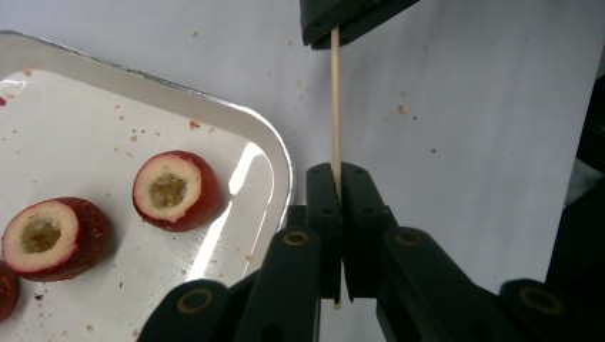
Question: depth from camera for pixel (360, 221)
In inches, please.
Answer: Depth: 2.9 inches.

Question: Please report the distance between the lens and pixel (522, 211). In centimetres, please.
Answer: About 13.5 centimetres.

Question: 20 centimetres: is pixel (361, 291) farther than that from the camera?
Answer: No.

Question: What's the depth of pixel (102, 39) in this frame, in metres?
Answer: The camera is 0.143 metres from pixel (102, 39).

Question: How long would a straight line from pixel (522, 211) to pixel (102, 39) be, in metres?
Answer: They're about 0.206 metres apart.

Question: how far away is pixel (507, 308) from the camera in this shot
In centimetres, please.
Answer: Roughly 5.4 centimetres from the viewpoint.

